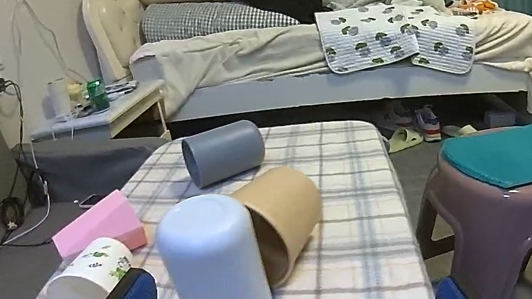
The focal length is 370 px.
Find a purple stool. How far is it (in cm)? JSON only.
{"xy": [499, 226], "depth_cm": 48.6}
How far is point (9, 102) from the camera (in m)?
1.00
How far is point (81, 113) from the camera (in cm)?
116.8
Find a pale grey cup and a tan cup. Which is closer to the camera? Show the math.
Pale grey cup: at (229, 150), depth ≈ 48.3 cm
Tan cup: at (283, 202), depth ≈ 32.0 cm
Compare the depths: 32.0 < 48.3
Answer: tan cup
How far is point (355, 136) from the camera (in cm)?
58.8
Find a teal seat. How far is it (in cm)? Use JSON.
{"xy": [506, 158], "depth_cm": 54.0}
